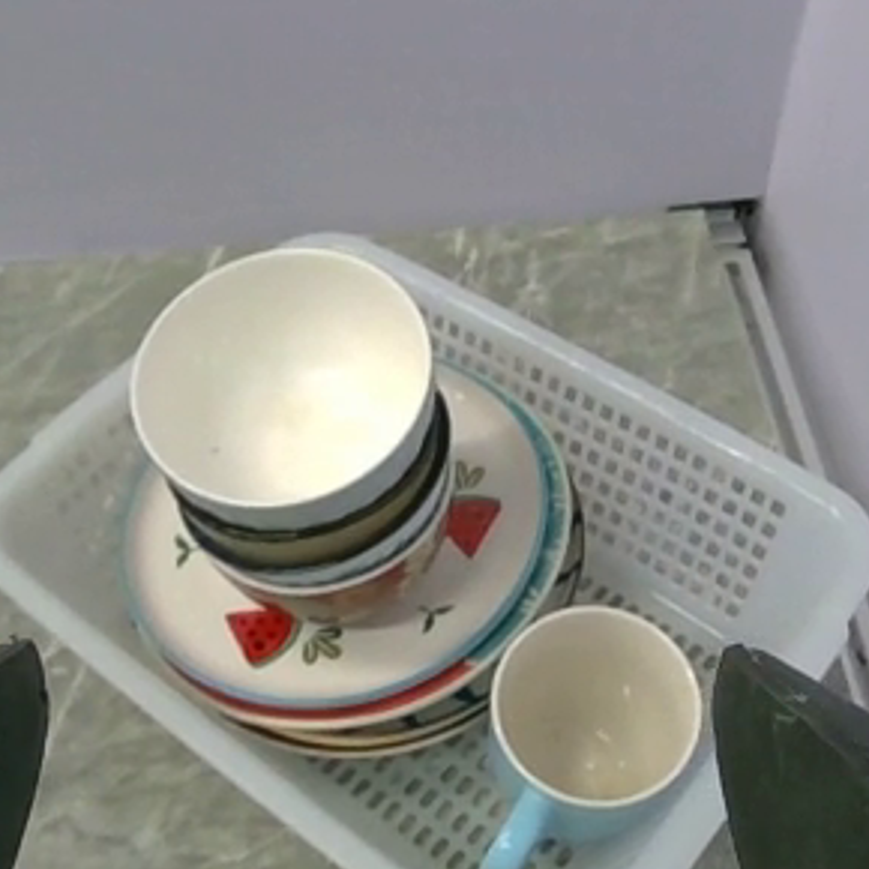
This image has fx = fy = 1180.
Operator: What would you say the width of the cream bowl located at <283, 379> is?
Robot: Roughly 0.118 meters
Operator: What's the camera depth reading for the cream bowl located at <283, 379>?
Robot: Roughly 0.465 meters
Operator: How far is the cream bowl located at <283, 379> located from the watermelon-patterned plate located at <235, 648>?
Robot: Roughly 0.135 meters
